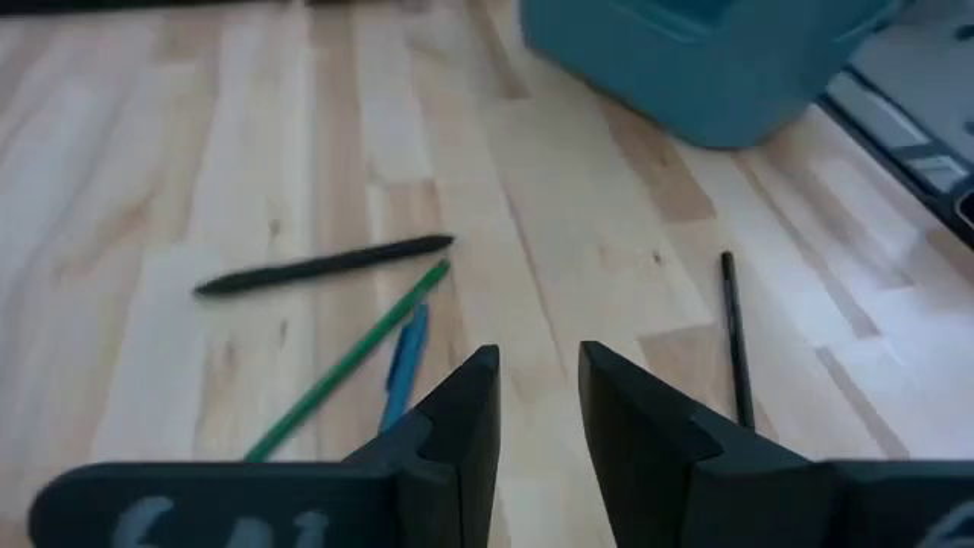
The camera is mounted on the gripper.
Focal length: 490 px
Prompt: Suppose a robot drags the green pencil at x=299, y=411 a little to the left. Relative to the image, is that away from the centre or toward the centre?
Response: away from the centre

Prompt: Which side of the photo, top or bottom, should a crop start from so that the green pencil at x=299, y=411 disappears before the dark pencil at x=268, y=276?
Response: bottom

